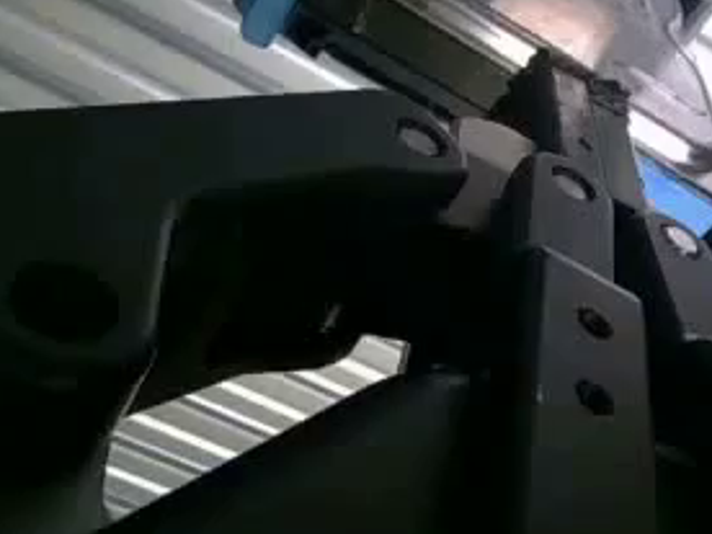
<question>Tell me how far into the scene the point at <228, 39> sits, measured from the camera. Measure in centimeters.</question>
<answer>About 35.9 cm.</answer>
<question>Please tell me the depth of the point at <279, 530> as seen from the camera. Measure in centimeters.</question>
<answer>About 7.2 cm.</answer>
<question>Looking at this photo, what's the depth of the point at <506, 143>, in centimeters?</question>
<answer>About 13.2 cm.</answer>
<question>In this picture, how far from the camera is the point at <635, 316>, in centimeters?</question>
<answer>About 9.8 cm.</answer>
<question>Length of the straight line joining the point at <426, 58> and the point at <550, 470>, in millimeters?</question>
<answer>About 121 mm.</answer>
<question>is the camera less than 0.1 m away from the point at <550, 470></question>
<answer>Yes.</answer>
